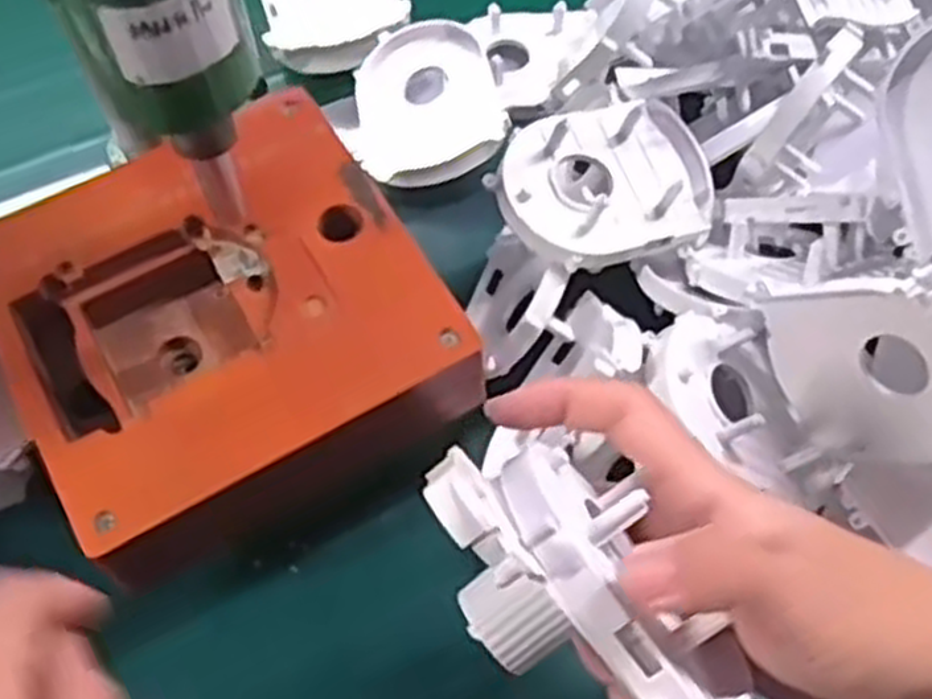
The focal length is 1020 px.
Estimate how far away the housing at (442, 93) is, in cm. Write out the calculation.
Edge pixels: (430, 19), (430, 186)
Physical size ~ 8.1 cm
Size in pixels = 186 - 19 = 167 px
Distance = focal length * physical size / size in pixels = 1020 * 8.1 / 167 = 49.5 cm
